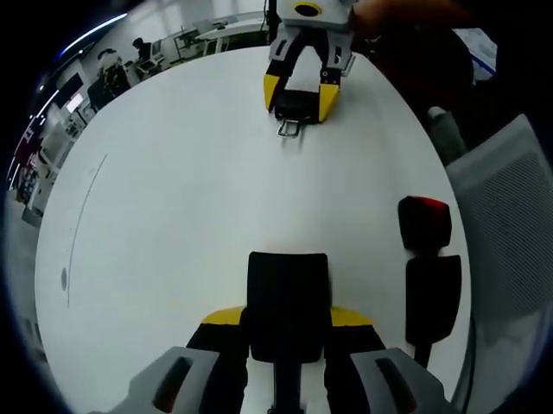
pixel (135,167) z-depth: 17.5 centimeters
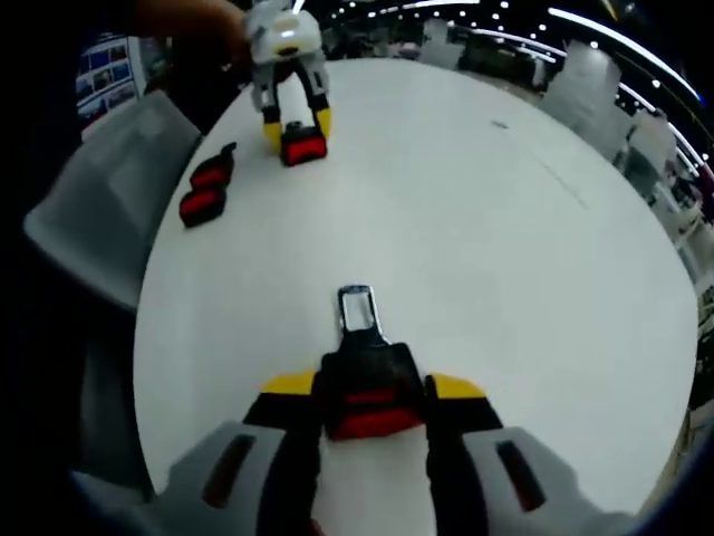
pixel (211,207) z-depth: 19.2 centimeters
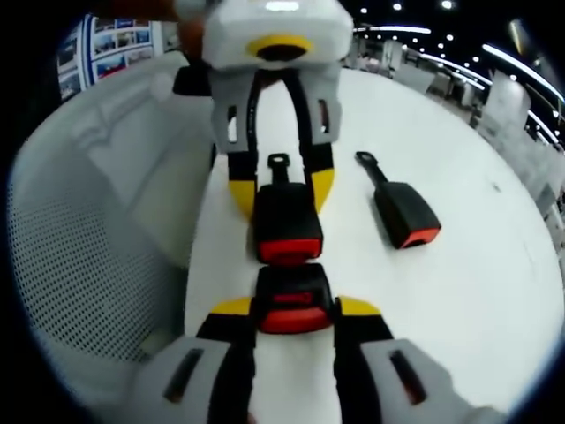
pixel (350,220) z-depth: 17.3 centimeters
